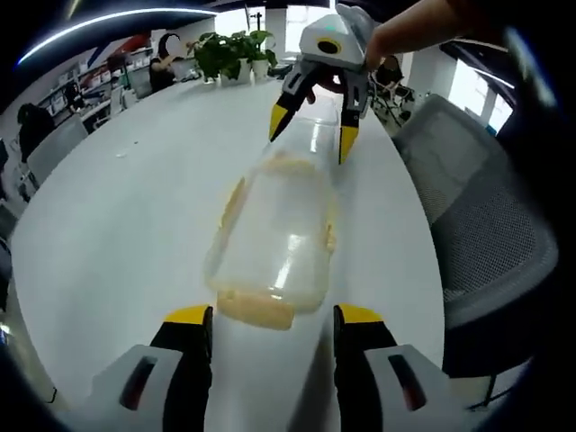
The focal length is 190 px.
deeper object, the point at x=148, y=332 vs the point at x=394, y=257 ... the point at x=394, y=257
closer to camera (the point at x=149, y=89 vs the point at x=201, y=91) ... the point at x=201, y=91
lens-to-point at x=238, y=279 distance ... 0.159 metres
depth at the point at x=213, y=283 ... 0.154 metres
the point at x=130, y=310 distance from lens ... 0.125 metres
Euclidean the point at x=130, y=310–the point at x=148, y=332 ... 0.032 metres
